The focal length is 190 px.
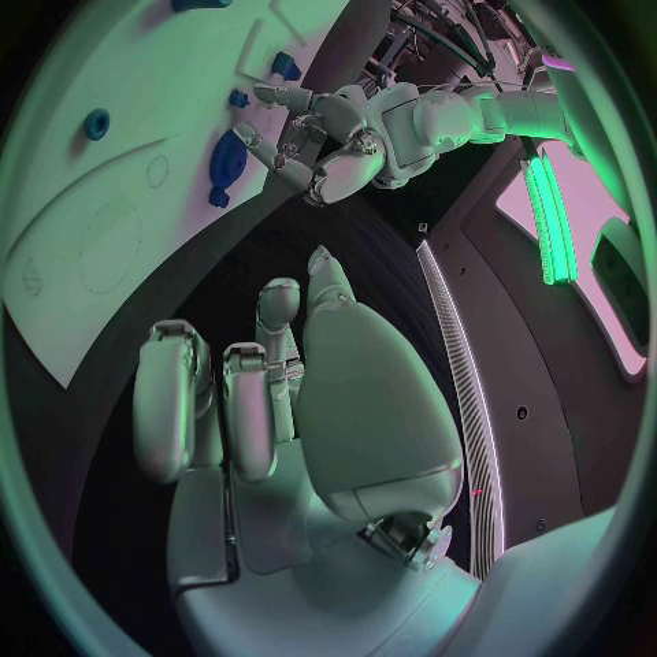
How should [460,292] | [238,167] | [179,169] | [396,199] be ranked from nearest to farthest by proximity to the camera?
[179,169] < [238,167] < [460,292] < [396,199]

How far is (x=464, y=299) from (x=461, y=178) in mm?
1698

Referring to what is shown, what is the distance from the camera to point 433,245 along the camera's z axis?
2.516m

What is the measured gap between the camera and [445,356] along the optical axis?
1662 millimetres

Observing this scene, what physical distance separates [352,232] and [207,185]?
1533 millimetres

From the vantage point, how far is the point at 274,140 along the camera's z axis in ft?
0.822

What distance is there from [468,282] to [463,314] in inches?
13.37

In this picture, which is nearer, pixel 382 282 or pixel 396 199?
pixel 382 282

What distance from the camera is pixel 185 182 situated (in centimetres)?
13.2

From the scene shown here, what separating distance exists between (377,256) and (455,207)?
6.504 feet

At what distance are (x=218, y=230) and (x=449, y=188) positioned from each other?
3.284 m

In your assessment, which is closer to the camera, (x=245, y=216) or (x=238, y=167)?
(x=238, y=167)

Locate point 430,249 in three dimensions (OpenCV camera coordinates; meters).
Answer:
(1.699, -0.989, 2.537)

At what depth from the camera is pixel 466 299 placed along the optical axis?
1746 millimetres

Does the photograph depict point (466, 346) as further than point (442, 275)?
No

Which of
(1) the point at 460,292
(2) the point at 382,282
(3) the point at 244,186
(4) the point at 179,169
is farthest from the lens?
(1) the point at 460,292

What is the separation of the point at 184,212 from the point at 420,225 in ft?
10.574

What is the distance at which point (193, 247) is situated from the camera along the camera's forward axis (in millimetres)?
224

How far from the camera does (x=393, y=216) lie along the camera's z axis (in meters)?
2.515

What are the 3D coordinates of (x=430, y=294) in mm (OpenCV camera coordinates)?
(1479, -362, 2281)

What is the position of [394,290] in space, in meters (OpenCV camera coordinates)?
(0.626, -0.258, 1.531)

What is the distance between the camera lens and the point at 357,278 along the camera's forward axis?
1.236 m

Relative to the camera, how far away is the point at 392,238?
7.389 feet
